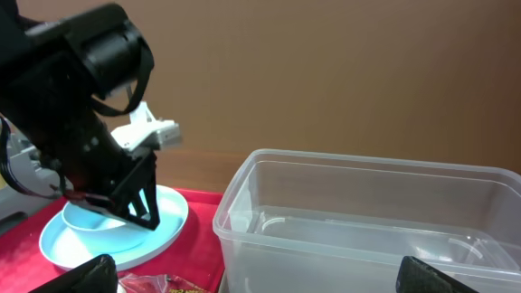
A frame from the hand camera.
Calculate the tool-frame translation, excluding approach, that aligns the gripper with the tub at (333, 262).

right 6.1 centimetres, then down 10.1 centimetres

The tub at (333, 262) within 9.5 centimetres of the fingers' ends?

no

